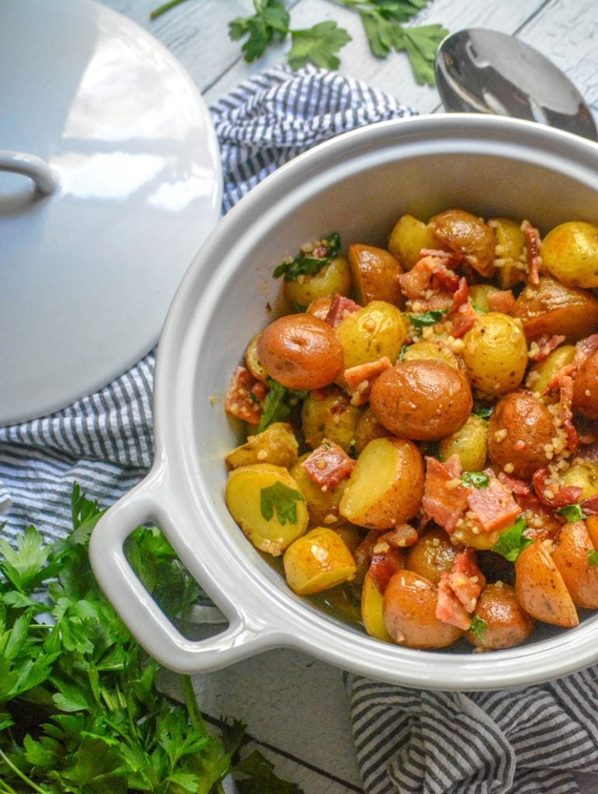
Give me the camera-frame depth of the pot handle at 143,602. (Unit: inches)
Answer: 18.7 inches.
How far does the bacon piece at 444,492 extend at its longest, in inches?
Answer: 1.2 inches.
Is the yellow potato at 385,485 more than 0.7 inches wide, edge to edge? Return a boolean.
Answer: True
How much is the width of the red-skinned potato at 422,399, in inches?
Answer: 1.3 inches.
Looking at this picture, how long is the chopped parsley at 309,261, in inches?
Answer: 1.3 inches.
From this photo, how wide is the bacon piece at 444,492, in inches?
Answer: 0.7 inches.
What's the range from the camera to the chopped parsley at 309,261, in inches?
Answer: 22.1 inches.
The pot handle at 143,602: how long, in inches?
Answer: 2.9 inches.
